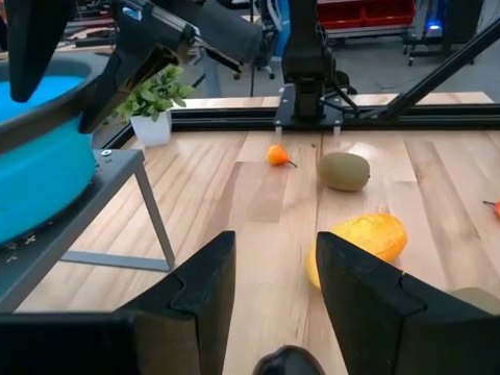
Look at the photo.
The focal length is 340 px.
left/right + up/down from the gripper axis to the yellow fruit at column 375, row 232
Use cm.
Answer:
12 cm right, then 10 cm down
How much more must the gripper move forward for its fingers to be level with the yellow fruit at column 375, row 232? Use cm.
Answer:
roughly 21 cm
